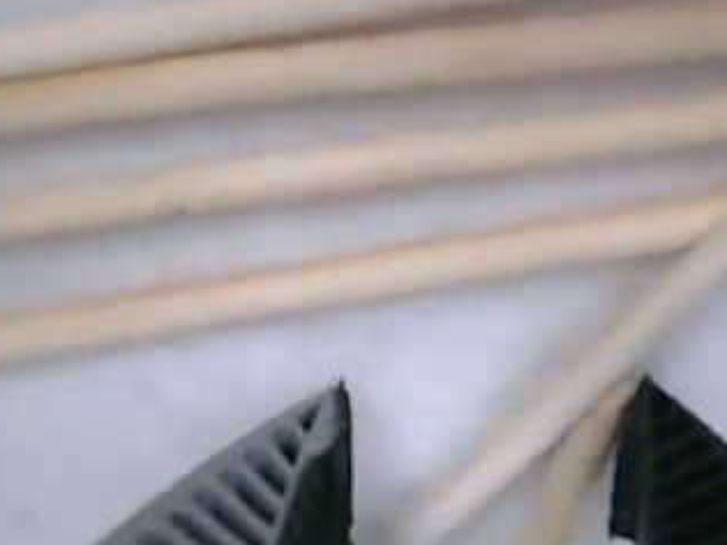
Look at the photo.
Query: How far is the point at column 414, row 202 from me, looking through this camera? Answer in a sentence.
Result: The z-distance from the camera to the point at column 414, row 202 is 10.9 cm.
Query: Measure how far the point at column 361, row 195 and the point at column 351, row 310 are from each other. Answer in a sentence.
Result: The real-world distance between the point at column 361, row 195 and the point at column 351, row 310 is approximately 1.4 cm.
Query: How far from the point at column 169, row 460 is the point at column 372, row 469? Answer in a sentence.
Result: The actual distance between the point at column 372, row 469 and the point at column 169, row 460 is close to 2.4 cm.
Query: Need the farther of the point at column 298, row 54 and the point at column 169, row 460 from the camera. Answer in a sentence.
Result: Of the point at column 298, row 54 and the point at column 169, row 460, the more distant from the viewpoint is the point at column 169, row 460.
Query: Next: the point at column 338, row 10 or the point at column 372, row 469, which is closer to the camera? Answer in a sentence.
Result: In this photo, of the point at column 338, row 10 and the point at column 372, row 469, the one closer to the camera is the point at column 338, row 10.
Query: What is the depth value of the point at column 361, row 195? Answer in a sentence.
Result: Along the camera's viewing axis, the point at column 361, row 195 is 10.9 cm out.
